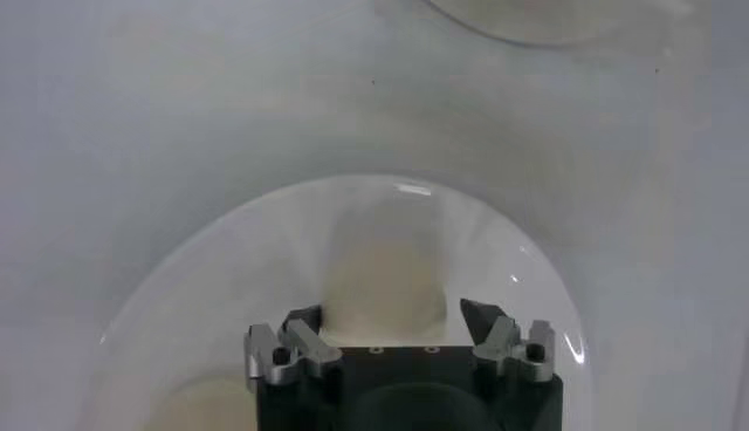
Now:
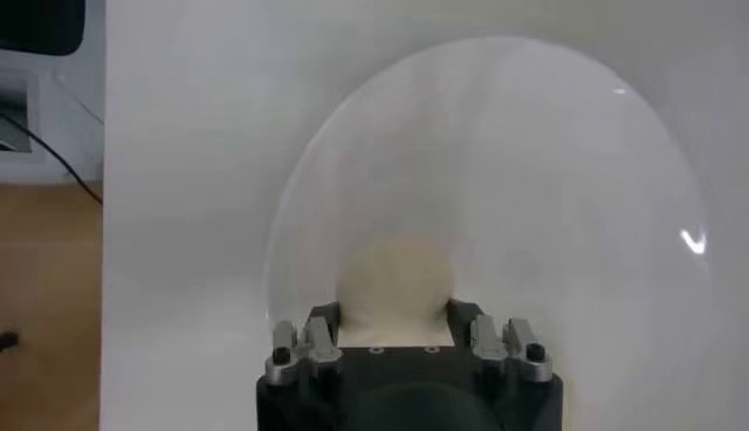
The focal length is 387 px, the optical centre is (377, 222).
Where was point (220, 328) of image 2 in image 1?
out of view
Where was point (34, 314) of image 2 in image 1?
out of view
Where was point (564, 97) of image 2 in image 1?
[460, 238]
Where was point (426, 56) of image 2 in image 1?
[307, 184]
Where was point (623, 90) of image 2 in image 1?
[522, 239]
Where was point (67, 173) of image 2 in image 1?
out of view
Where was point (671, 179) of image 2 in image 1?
[563, 332]
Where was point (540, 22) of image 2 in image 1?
[451, 149]
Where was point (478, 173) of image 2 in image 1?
[357, 306]
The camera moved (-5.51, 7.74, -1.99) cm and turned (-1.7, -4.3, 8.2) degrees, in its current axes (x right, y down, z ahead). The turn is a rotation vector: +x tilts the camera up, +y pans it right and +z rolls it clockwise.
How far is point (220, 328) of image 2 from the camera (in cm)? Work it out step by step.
Match in image 1: out of view, so can't triangulate
Estimated depth ≈ 24.1 cm
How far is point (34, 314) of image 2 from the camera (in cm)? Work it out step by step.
Match in image 1: out of view, so can't triangulate
Estimated depth ≈ 84.4 cm
